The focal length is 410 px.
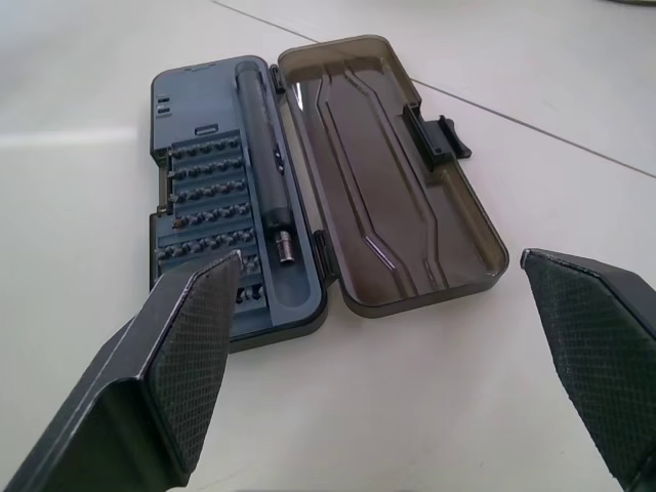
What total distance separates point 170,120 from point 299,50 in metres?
0.112

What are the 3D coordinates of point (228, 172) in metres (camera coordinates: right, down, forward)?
(-0.052, -0.040, 0.223)

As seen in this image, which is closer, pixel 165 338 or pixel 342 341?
pixel 165 338

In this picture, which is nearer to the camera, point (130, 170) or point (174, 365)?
point (174, 365)

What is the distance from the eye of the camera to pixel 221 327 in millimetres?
87

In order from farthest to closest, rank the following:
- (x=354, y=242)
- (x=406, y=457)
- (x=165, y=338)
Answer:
(x=354, y=242), (x=406, y=457), (x=165, y=338)

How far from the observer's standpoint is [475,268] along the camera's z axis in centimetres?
20.0

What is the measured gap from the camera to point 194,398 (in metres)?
0.070

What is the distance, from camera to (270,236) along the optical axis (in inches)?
7.96

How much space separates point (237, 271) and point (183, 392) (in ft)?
0.128

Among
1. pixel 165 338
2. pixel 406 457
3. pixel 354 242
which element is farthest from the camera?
pixel 354 242

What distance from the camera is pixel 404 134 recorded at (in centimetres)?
25.8

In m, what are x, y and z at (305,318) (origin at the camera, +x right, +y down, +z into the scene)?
(-0.007, 0.032, 0.180)

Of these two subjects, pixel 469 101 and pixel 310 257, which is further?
pixel 469 101

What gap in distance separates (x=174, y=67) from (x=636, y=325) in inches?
13.26

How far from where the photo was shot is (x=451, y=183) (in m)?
0.232

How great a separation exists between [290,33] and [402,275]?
0.798ft

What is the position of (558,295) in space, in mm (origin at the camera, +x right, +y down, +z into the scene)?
(50, 11, 86)

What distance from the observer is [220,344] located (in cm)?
8.6

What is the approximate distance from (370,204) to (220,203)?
82 millimetres

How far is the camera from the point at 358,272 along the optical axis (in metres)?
0.204

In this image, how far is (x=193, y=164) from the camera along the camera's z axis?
0.231 m

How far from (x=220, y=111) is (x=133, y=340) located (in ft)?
0.725
